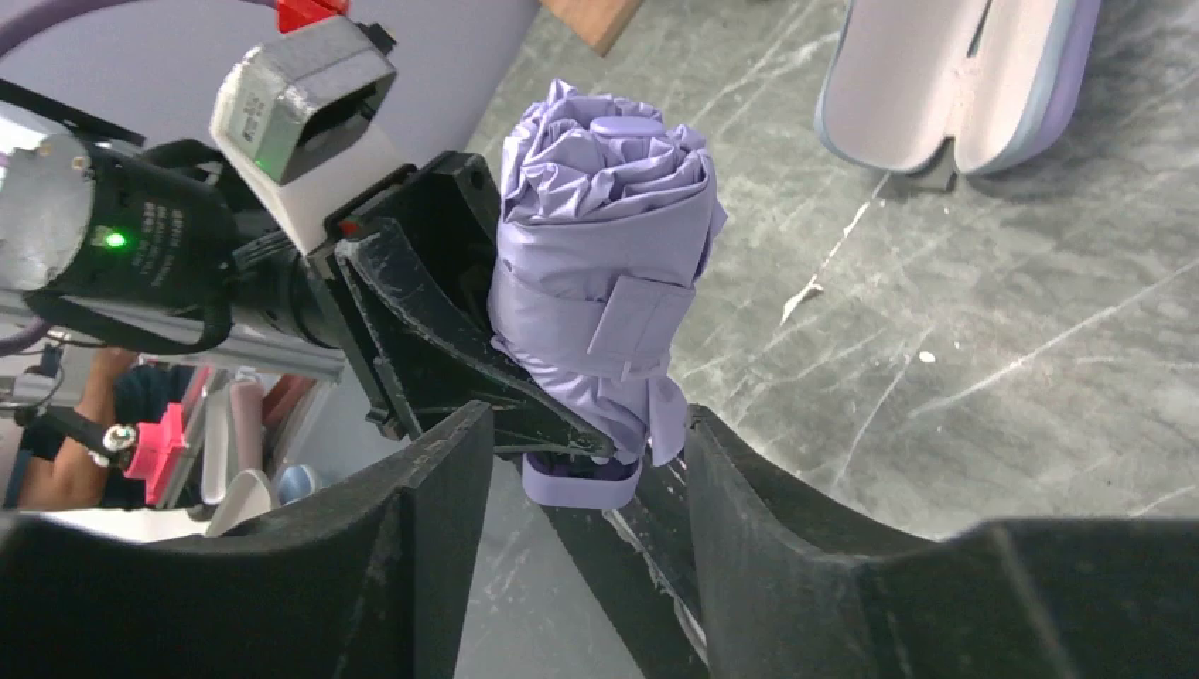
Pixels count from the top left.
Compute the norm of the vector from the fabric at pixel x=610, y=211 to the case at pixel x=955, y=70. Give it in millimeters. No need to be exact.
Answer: 285
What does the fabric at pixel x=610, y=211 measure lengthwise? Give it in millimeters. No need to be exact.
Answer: 107
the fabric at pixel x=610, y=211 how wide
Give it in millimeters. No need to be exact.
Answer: 64
